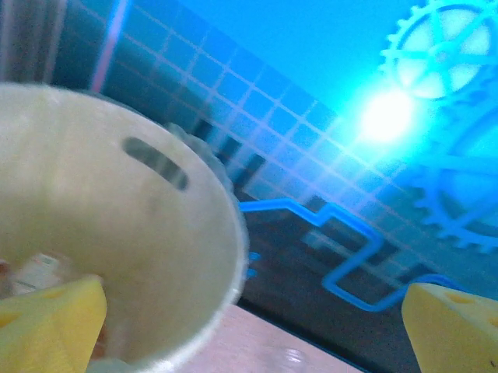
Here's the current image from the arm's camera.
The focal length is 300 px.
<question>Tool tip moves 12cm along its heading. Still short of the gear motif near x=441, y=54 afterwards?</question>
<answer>yes</answer>
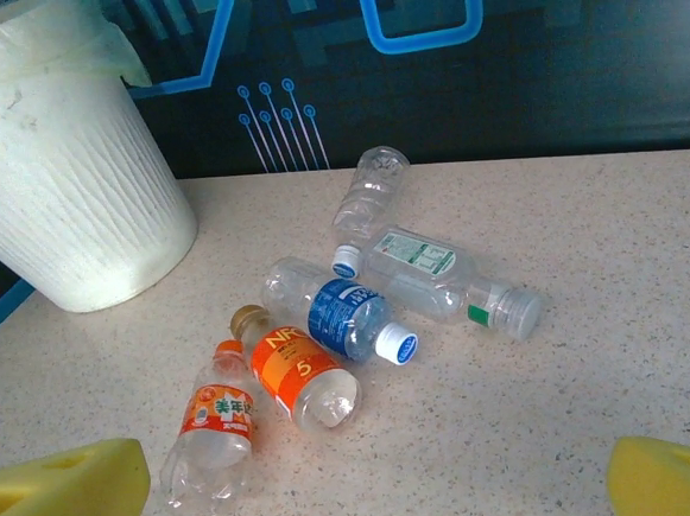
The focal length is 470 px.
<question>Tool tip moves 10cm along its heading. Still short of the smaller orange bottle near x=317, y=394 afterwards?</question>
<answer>yes</answer>
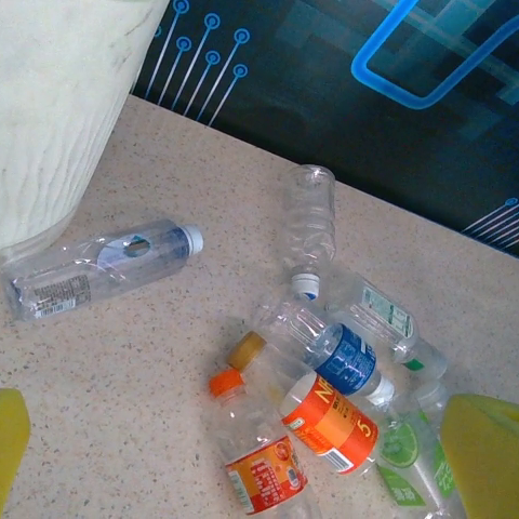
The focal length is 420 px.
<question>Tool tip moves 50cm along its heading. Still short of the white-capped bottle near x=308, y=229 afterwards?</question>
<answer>no</answer>
